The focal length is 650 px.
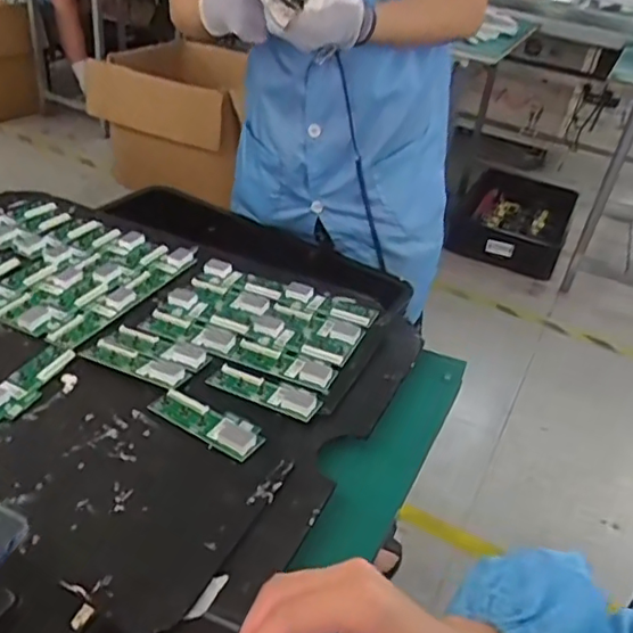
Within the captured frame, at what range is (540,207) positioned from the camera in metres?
2.724

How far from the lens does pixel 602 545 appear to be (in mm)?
1471

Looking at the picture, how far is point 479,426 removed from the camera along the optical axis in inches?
67.43

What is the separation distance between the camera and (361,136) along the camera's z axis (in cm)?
101.8

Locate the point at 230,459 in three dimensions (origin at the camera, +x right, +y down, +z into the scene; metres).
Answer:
(-0.066, 0.110, 0.502)

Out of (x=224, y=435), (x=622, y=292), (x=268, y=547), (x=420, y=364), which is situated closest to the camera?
(x=268, y=547)

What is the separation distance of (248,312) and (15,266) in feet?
0.864

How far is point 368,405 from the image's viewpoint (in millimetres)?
573

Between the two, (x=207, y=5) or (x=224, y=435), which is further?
(x=207, y=5)

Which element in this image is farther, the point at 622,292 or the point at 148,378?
the point at 622,292

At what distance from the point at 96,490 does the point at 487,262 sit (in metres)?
2.090

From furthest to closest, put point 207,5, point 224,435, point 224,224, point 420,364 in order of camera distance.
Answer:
point 224,224
point 207,5
point 420,364
point 224,435

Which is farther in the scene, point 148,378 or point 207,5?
point 207,5

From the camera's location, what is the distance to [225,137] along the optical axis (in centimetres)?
226.8

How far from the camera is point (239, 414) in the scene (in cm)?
54.1

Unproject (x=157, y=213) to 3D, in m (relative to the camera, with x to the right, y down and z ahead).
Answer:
(-0.313, -0.203, 1.282)

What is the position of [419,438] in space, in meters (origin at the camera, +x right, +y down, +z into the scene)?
(0.090, 0.107, 0.565)

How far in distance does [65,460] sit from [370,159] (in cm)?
71.8

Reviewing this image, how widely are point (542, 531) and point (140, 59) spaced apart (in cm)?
210.6

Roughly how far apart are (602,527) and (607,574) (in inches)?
4.05

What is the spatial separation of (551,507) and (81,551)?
1323 mm

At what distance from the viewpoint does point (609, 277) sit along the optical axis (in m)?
2.258

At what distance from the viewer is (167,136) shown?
2.387 metres
